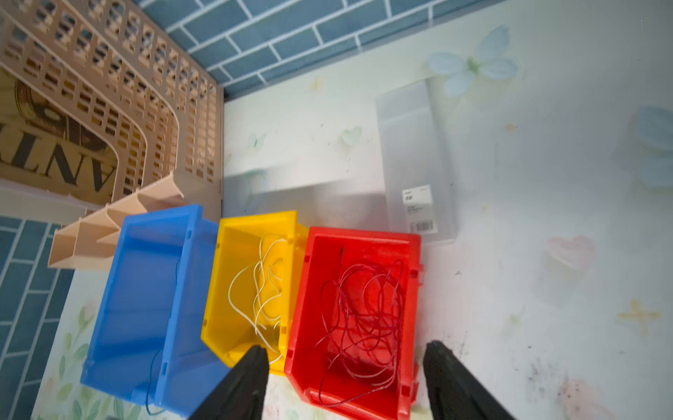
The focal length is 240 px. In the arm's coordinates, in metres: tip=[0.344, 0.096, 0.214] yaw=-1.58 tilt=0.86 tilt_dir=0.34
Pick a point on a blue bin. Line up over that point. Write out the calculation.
Blue bin: pixel (153, 305)
Going straight down, the gripper lands at: (406, 320)
Gap right in the picture ≈ -0.371 m
Gap up in the picture ≈ 0.012 m
Picture right, in the arm's axes = (cos(yaw), sin(yaw)) = (cos(-1.58), sin(-1.58)) = (-0.009, -1.000)
Picture up, in the arm's axes = (-sin(yaw), cos(yaw)) = (1.000, -0.009)
Move = gap right × picture right + gap up × picture up = -0.371 × (-0.009, -1.000) + 0.012 × (1.000, -0.009) = (0.015, 0.371) m
New position = tip + move = (0.344, 0.096) + (0.015, 0.371) = (0.359, 0.467) m
Distance to move = √(0.015² + 0.371²) = 0.371 m
Already lined up (within 0.02 m)? 0.371 ≥ 0.02, so no
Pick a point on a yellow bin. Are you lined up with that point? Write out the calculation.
Yellow bin: pixel (230, 337)
Going straight down, the gripper lands at: (406, 320)
Gap right in the picture ≈ -0.223 m
Gap up in the picture ≈ -0.024 m
Picture right, in the arm's axes = (cos(yaw), sin(yaw)) = (cos(-1.58), sin(-1.58)) = (-0.009, -1.000)
Picture up, in the arm's axes = (-sin(yaw), cos(yaw)) = (1.000, -0.009)
Move = gap right × picture right + gap up × picture up = -0.223 × (-0.009, -1.000) + (-0.024) × (1.000, -0.009) = (-0.022, 0.223) m
New position = tip + move = (0.344, 0.096) + (-0.022, 0.223) = (0.322, 0.319) m
Distance to move = √((-0.022)² + 0.223²) = 0.224 m
Lined up (within 0.02 m)? 0.224 ≥ 0.02, so no
